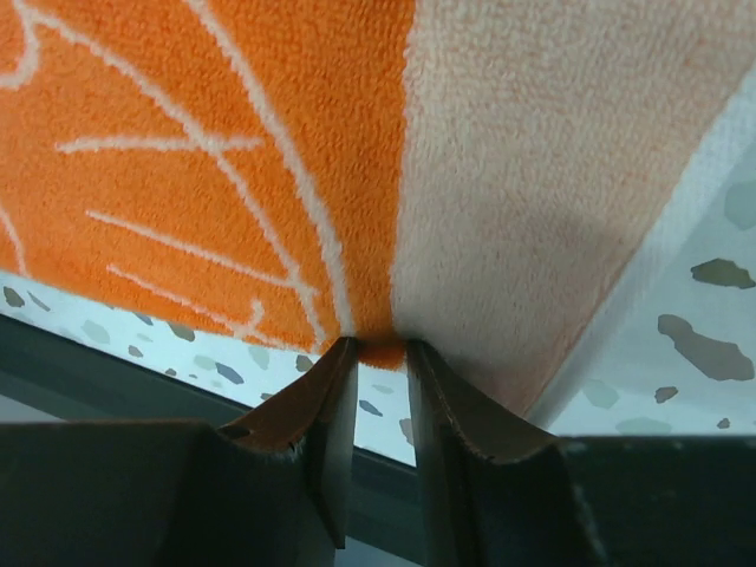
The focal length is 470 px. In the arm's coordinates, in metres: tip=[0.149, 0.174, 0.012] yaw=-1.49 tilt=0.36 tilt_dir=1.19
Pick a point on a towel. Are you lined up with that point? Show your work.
Towel: at (468, 176)
Where the gripper would land: (383, 346)
Error right in the picture ≈ 0.021 m
Error up in the picture ≈ 0.063 m
Picture right, in the arm's axes = (cos(yaw), sin(yaw)) = (cos(-1.49), sin(-1.49)) = (0.081, -0.997)
Picture up, in the arm's axes = (-sin(yaw), cos(yaw)) = (0.997, 0.081)
Move = error right × picture right + error up × picture up = 0.021 × (0.081, -0.997) + 0.063 × (0.997, 0.081) = (0.065, -0.016) m
New position = tip + move = (0.149, 0.174) + (0.065, -0.016) = (0.214, 0.158) m
Length of the move = √(0.065² + (-0.016)²) = 0.067 m
Lined up (within 0.02 m)? 0.067 ≥ 0.02, so no
